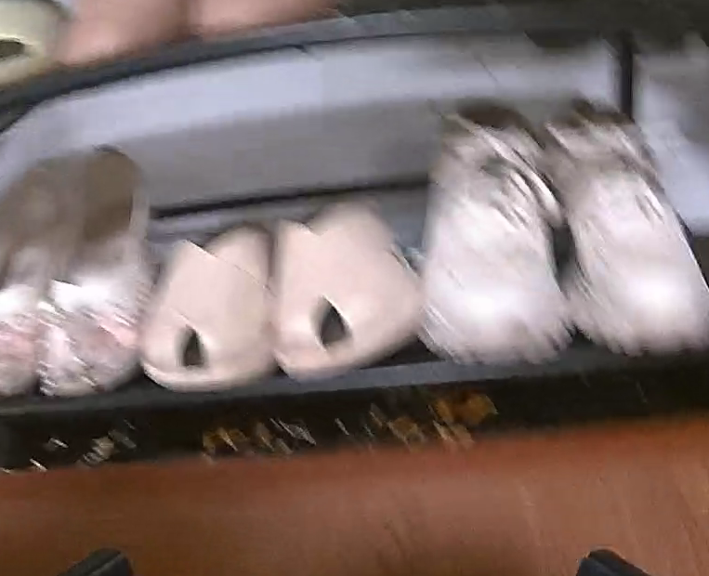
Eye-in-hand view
Operator: How far from the camera would you say the spot at pixel (491, 228) is, in centimeters?
Robot: 42.4
Operator: Please report the distance between the lens and the spot at pixel (552, 421). Report lengths in centimeters.
Robot: 42.8
Operator: Guess how far the spot at pixel (83, 255) is from the lens. Report lengths in centimeters.
Robot: 51.0
Operator: camera distance: the spot at pixel (257, 211) less than the spot at pixel (507, 431)? Write 1 for yes and 0 for no.
Robot: 0
Operator: How long would a straight line from the spot at pixel (556, 218) to the spot at pixel (604, 31) be, in centimeters?
Robot: 16.0
